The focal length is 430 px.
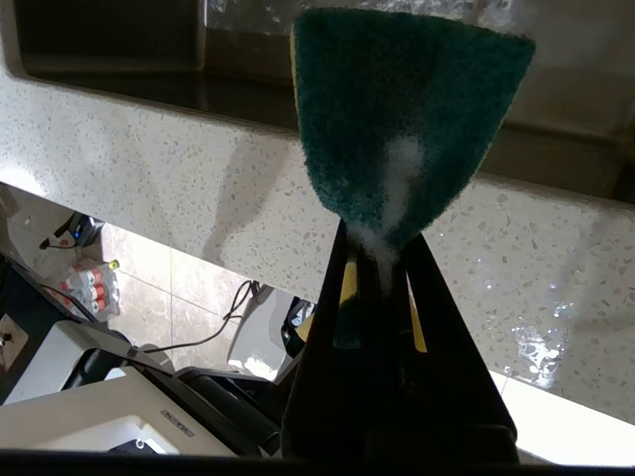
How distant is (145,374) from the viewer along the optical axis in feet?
1.496

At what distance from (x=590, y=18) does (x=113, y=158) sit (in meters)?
0.386

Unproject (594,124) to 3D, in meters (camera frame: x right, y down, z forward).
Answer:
(0.232, -0.095, 0.346)

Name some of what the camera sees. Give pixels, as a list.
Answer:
- sponge (401,112)

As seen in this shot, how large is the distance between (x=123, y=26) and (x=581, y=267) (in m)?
0.453

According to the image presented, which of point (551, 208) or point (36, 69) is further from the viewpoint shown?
point (36, 69)

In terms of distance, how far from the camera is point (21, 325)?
1.625 ft

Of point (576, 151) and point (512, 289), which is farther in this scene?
point (576, 151)

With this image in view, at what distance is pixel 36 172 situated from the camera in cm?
38.6

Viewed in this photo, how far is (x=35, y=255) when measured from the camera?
6.260ft

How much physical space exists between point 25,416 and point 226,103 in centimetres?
27.4

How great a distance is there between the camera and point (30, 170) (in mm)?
389

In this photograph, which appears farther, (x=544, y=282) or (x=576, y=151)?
(x=576, y=151)

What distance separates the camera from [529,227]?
0.206 meters

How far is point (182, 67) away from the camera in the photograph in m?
0.501

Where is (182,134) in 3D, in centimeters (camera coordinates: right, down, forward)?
(-8.9, -6.9, 28.9)

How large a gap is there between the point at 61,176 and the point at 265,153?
0.214 metres

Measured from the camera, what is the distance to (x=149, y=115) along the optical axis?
0.298 meters
